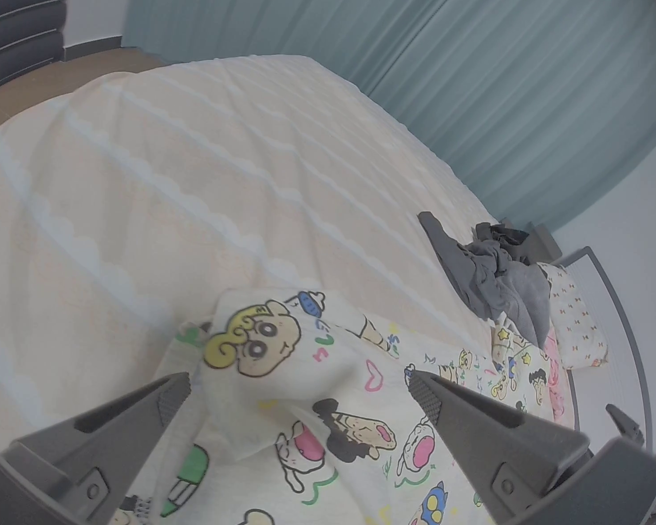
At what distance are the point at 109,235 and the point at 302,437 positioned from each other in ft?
0.532

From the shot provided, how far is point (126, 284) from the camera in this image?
9.7cm

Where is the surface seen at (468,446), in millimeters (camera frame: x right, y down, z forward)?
(45, 56, 54)

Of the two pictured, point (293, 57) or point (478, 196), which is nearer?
point (293, 57)

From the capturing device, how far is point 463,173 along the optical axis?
1283mm

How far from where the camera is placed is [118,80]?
0.163 m

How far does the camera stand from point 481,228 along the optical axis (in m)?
0.565

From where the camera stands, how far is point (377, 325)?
0.614 ft

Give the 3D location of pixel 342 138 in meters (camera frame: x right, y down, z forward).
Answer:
(0.029, -0.220, 0.381)

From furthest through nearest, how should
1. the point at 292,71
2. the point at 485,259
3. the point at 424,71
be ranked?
the point at 424,71 → the point at 292,71 → the point at 485,259

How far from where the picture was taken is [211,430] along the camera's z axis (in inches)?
3.35

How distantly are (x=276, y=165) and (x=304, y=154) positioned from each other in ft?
0.198

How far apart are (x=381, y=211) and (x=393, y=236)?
4.2cm

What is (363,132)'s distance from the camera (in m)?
0.473

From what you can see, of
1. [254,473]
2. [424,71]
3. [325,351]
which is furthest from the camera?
[424,71]

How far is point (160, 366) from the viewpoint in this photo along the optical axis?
9.0cm

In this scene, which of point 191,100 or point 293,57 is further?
point 293,57

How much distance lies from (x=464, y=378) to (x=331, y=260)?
0.663 feet

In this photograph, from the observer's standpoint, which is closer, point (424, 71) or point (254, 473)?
point (254, 473)

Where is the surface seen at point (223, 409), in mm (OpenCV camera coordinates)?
(-50, 73, 93)

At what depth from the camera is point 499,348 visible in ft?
1.003

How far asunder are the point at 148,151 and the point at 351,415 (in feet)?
0.817

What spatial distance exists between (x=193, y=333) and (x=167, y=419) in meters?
0.048
